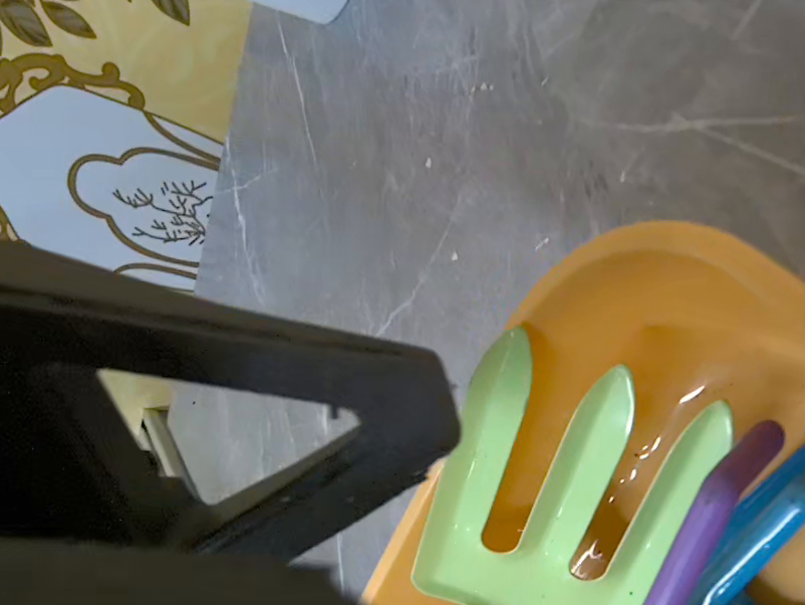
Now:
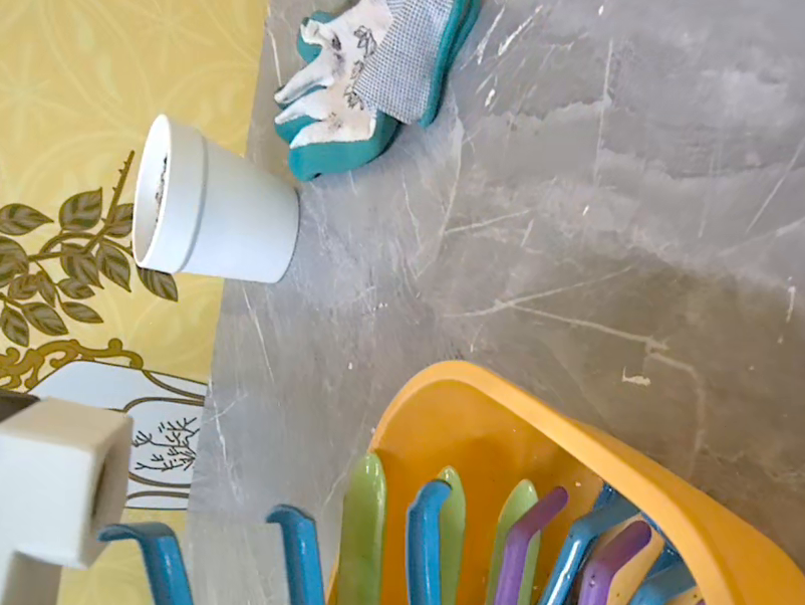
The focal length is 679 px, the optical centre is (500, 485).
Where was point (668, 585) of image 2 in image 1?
out of view
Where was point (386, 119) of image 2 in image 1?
out of view
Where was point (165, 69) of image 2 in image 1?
out of view
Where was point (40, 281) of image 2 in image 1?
out of view
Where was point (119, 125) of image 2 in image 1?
out of view
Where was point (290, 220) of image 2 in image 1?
out of view
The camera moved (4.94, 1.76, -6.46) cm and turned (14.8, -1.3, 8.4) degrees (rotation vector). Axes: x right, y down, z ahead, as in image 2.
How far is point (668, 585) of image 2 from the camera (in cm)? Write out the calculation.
Same point in image 1: out of view, so can't triangulate
Depth by eye ≈ 19.4 cm
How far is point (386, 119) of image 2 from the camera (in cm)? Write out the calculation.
Same point in image 1: out of view, so can't triangulate
Depth by eye ≈ 36.4 cm
